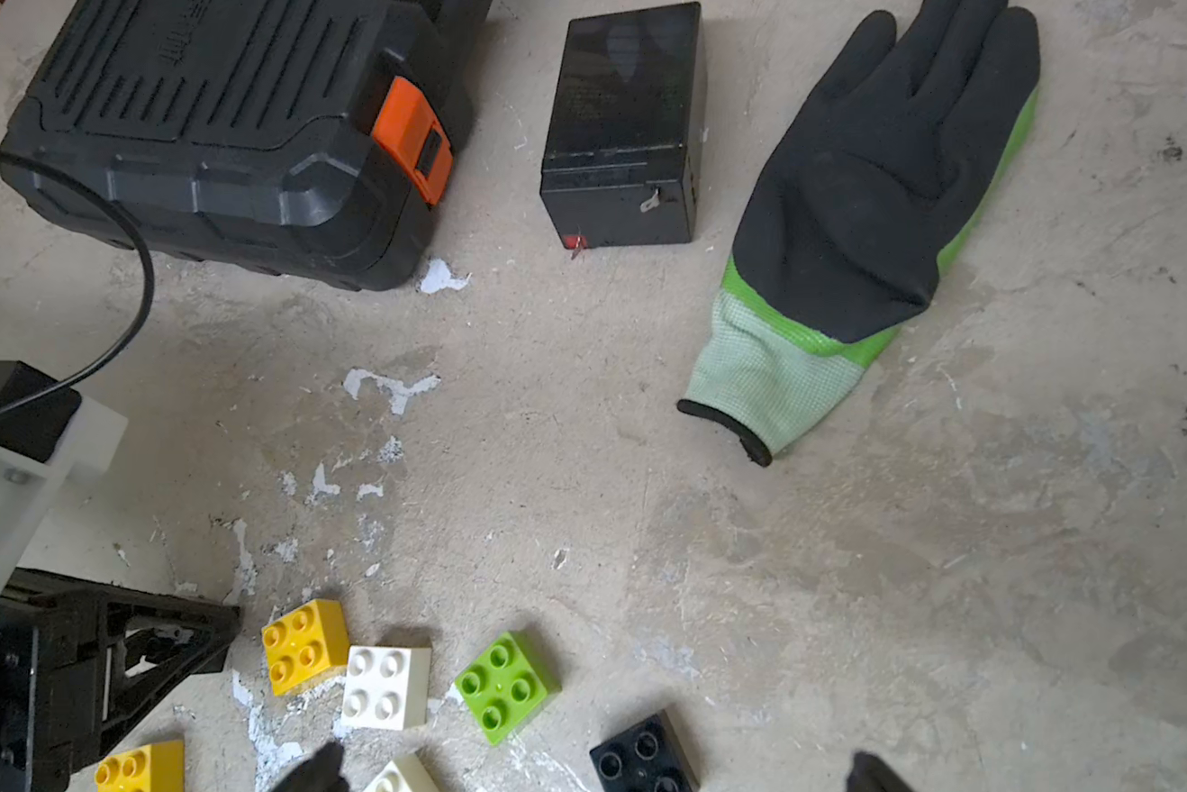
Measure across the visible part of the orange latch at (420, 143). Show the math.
Physical span ≈ 5.0 cm
Endpoints: (385, 100), (448, 178)
Span in pixels = sqrt((448 - 385)^2 + (178 - 100)^2) = 100 px
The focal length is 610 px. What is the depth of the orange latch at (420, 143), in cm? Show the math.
Depth = focal length * physical span / span in pixels = 610 * 5.0 / 100 = 30.5 cm
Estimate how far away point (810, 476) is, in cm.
26.8
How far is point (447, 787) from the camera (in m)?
0.274
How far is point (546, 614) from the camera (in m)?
0.283
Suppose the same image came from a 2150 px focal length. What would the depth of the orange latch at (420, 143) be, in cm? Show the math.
Depth = focal length * physical span / span in pixels = 2150 * 5.0 / 100 = 107.5 cm
